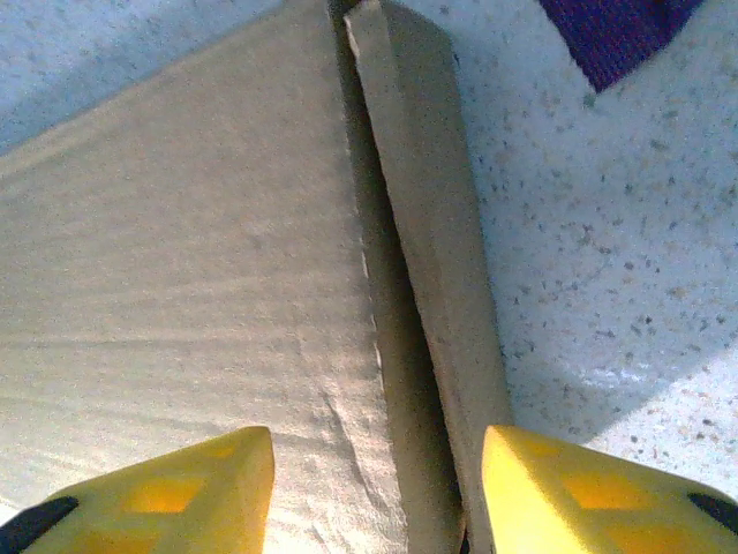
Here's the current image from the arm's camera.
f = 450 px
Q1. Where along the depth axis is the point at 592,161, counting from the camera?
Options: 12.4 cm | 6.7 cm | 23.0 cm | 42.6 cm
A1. 12.4 cm

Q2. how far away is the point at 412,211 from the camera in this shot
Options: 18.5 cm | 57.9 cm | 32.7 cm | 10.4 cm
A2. 10.4 cm

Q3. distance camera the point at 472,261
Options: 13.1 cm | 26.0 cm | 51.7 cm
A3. 13.1 cm

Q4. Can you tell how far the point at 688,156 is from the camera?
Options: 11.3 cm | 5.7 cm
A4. 11.3 cm

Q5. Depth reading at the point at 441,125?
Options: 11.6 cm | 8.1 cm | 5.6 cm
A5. 11.6 cm

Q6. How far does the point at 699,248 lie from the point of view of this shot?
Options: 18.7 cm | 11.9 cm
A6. 11.9 cm

